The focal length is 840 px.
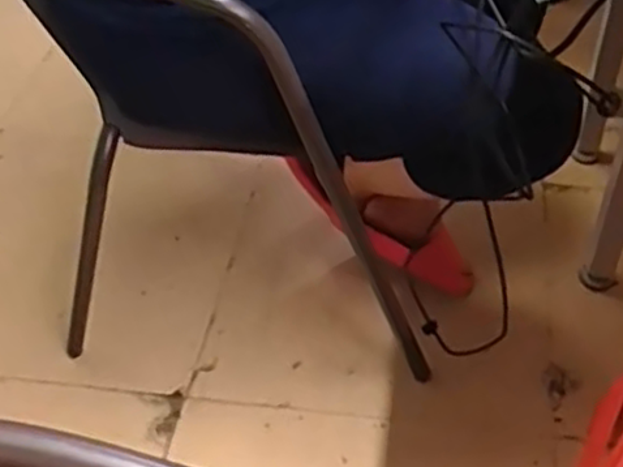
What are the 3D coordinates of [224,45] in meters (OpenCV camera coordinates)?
(-0.088, -0.194, 0.861)

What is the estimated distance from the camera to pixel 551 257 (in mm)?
1364

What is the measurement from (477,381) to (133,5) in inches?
27.34

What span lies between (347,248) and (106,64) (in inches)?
22.54

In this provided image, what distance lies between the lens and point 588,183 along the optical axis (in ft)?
4.890

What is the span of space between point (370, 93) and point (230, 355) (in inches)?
21.24

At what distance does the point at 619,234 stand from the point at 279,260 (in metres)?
0.557

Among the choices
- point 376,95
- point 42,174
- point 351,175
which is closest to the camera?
point 376,95

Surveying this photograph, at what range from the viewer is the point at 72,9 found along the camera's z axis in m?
0.887

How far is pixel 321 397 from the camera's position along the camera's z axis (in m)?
1.185

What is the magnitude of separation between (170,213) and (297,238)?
0.226 metres

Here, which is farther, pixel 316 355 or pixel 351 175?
pixel 316 355

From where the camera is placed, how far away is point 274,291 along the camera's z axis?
4.582 feet

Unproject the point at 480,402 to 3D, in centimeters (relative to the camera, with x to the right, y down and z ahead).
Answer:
(23.7, 23.7, 117.1)

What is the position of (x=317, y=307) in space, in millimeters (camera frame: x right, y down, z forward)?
(11, 117, 1347)

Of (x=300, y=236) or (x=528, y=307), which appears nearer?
(x=528, y=307)

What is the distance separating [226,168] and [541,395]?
665 mm

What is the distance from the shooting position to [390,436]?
1.165 m

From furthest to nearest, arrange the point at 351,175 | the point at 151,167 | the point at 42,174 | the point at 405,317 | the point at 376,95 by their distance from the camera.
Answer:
the point at 42,174, the point at 151,167, the point at 405,317, the point at 351,175, the point at 376,95

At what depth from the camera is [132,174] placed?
142.2cm

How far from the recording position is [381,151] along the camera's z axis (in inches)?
37.40

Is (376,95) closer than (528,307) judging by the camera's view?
Yes

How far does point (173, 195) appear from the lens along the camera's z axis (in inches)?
58.09
